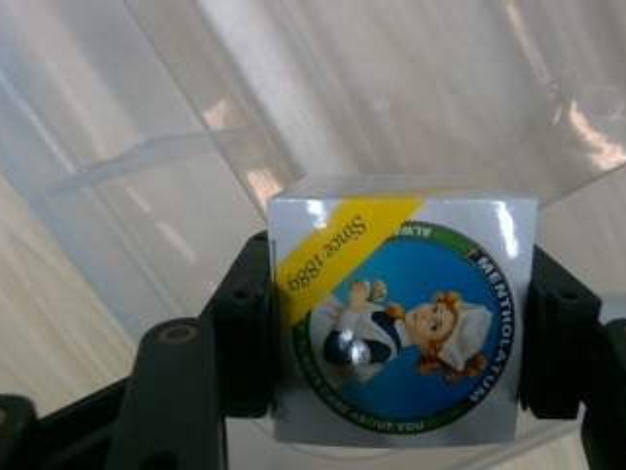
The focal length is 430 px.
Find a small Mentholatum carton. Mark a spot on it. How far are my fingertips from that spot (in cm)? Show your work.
Where the fingertips would meet: at (383, 259), depth ≈ 11.2 cm
Small Mentholatum carton: at (403, 249), depth ≈ 7.7 cm
Ahead = object depth − fingertip depth = 7.7 − 11.2 = -3.5 cm
Right of the fingertips ≈ 0.1 cm
Down from the fingertips ≈ -0.4 cm
Straight-line distance = √(ahead² + right² + down²) = √((-3.5)² + 0.1² + (-0.4)²) = 3.5 cm
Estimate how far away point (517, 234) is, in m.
0.078
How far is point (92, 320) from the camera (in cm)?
20.4
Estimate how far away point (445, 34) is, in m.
0.168
